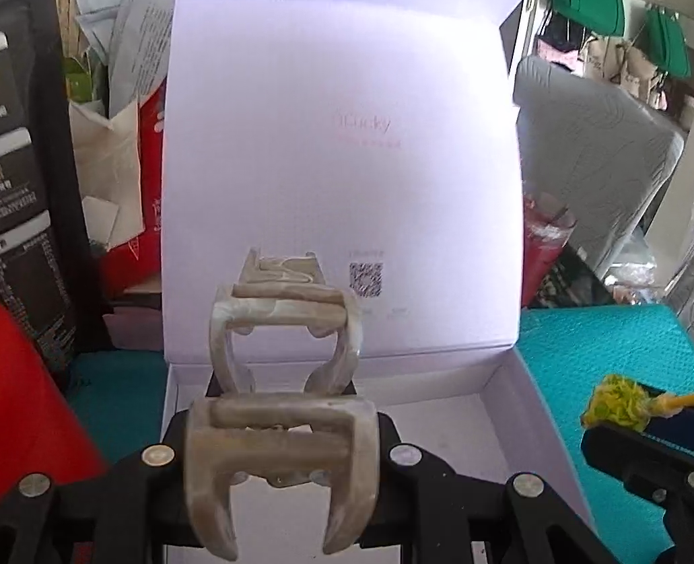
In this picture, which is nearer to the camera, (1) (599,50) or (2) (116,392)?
(2) (116,392)

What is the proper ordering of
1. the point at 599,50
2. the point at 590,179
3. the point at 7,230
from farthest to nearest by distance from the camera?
the point at 599,50
the point at 590,179
the point at 7,230

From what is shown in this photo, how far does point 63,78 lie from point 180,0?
8.8 cm

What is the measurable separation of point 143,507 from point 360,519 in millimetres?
41

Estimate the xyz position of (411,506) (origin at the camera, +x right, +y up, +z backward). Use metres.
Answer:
(0.014, -0.044, -0.072)

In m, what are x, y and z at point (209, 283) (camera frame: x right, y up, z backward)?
(-0.072, -0.001, -0.209)

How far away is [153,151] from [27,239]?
0.104 metres

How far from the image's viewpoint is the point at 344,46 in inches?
8.51

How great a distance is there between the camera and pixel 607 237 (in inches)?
25.21

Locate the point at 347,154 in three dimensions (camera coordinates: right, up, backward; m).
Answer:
(0.001, 0.070, -0.221)

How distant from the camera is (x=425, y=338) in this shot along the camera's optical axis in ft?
0.799

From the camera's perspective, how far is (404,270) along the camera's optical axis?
0.235 m

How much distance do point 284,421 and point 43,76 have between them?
0.661ft

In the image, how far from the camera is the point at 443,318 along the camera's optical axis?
245 millimetres

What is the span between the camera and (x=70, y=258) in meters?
0.205

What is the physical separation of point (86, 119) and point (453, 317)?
288 mm

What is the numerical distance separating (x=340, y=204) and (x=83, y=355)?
217mm

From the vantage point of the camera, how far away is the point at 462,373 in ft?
0.882

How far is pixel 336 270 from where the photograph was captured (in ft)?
0.738

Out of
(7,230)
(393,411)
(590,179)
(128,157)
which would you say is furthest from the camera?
(590,179)

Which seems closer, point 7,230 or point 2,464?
point 2,464

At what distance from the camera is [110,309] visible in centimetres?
24.8
